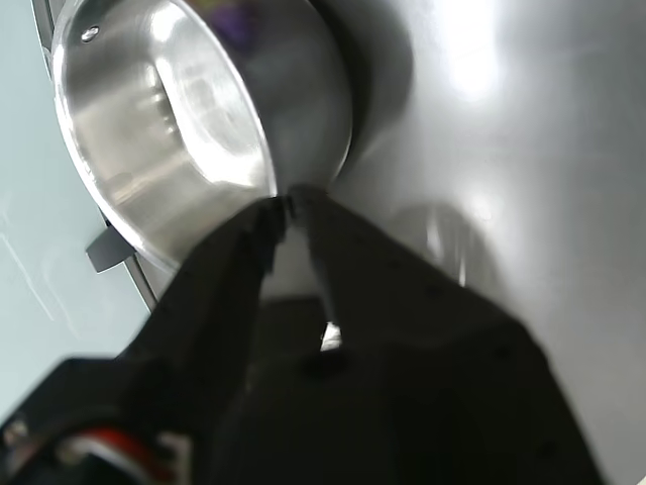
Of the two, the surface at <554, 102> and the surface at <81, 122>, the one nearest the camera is the surface at <554, 102>.
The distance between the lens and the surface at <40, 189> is 46.3 centimetres.
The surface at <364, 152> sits 27.5 centimetres from the camera.
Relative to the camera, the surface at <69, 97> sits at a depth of 27.3 centimetres.
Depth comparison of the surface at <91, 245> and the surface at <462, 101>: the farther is the surface at <91, 245>.
